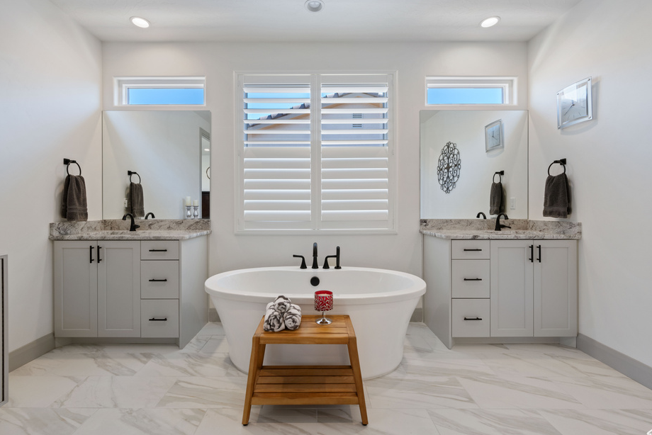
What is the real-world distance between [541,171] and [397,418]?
94.8 inches

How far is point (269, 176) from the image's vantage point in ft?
10.3

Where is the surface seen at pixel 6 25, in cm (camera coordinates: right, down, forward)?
(-203, -122, 210)

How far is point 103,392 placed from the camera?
1953 mm

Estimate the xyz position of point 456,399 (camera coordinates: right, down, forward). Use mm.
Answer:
(720, 1008, 1938)

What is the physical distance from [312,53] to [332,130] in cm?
73

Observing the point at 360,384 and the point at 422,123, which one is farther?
the point at 422,123

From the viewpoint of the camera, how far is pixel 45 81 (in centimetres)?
240

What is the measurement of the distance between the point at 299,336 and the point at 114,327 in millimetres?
1691

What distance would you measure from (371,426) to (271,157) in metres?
2.23

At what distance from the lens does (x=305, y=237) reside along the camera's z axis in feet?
10.4

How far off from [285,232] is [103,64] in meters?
2.26

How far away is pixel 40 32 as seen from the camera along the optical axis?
236 cm

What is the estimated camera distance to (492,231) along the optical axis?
3054 millimetres

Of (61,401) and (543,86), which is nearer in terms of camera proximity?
(61,401)

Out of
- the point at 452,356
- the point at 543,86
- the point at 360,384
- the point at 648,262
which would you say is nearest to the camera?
the point at 360,384

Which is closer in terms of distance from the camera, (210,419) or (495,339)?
(210,419)

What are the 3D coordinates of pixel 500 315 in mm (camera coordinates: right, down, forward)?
(1324, 745, 2666)

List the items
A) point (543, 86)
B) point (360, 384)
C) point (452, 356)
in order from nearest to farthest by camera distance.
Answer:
point (360, 384) → point (452, 356) → point (543, 86)

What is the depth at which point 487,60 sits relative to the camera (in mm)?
3176

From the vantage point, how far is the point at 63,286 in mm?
2554

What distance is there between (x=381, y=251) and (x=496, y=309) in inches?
40.1

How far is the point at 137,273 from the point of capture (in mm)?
2572
